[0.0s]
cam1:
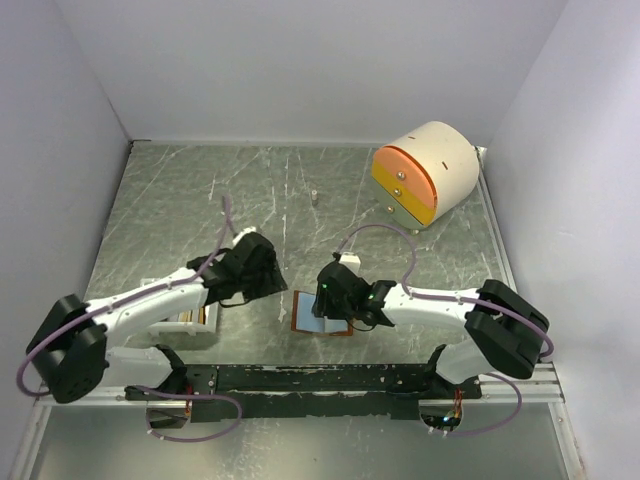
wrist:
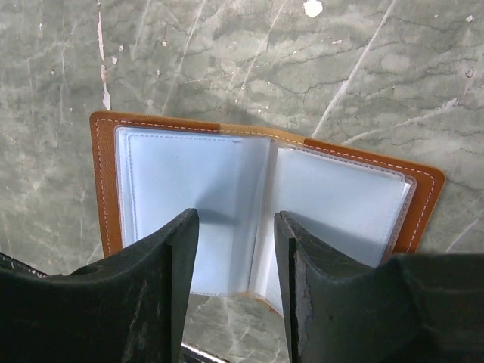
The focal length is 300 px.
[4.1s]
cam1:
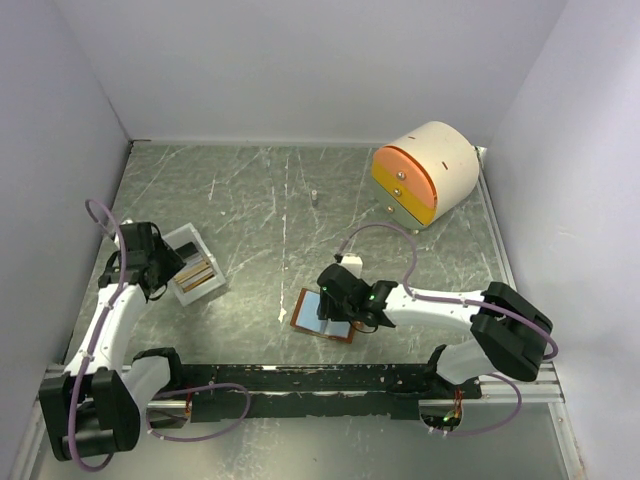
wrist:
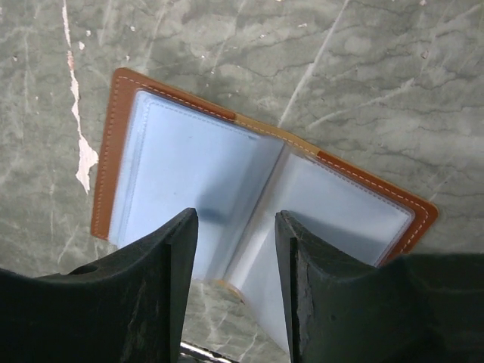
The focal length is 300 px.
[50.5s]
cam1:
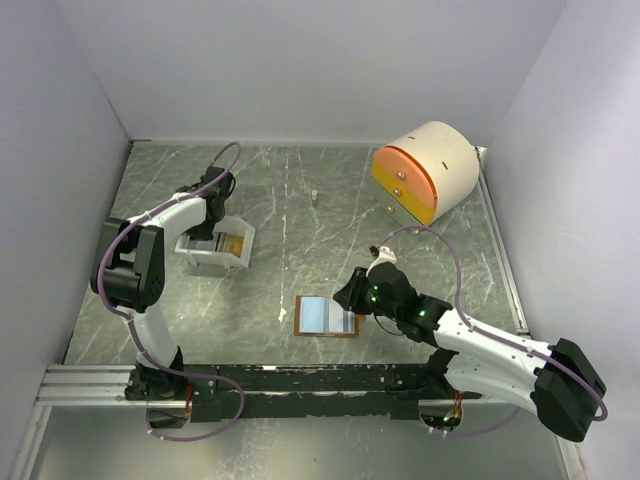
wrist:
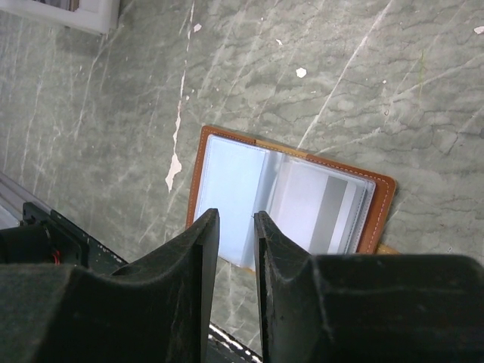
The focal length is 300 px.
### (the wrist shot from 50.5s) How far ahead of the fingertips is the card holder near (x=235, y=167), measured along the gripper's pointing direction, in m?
The axial distance from the jaws to the card holder near (x=235, y=167) is 0.070m.

